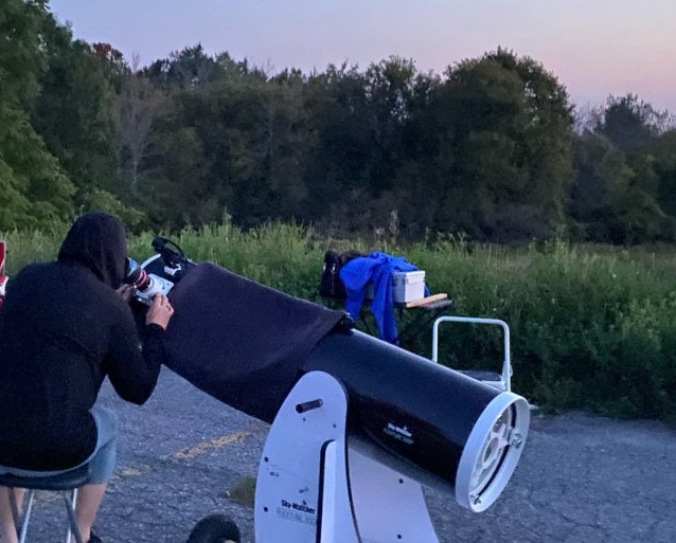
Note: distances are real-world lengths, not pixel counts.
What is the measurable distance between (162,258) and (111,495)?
1.56m

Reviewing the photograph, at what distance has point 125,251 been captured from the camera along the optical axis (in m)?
3.59

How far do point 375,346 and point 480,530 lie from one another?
1.62 meters

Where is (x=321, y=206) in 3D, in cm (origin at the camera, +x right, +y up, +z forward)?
(-56, 217, 3363)

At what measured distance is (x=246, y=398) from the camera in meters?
3.51

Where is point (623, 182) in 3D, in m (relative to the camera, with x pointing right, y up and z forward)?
(8.84, 2.77, 31.97)

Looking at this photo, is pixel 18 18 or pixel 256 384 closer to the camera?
pixel 256 384

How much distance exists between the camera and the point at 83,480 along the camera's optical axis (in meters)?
3.45

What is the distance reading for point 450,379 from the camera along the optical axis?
131 inches

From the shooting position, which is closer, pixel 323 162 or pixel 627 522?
pixel 627 522

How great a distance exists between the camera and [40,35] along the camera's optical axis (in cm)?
3058

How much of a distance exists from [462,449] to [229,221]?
9.23 m

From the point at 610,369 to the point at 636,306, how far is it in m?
0.79

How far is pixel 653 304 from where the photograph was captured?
319 inches

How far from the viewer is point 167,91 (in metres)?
38.8

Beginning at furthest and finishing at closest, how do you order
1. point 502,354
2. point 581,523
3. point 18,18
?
point 18,18, point 502,354, point 581,523

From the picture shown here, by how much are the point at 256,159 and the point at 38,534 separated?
31008 mm

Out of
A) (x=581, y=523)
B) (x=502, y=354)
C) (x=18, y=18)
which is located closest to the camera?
(x=581, y=523)

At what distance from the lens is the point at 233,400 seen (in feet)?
11.6

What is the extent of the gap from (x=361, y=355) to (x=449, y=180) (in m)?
30.0

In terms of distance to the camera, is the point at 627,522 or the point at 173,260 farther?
the point at 627,522

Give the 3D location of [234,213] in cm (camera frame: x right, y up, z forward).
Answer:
(-355, 200, 3427)

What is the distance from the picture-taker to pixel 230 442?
6.10 metres
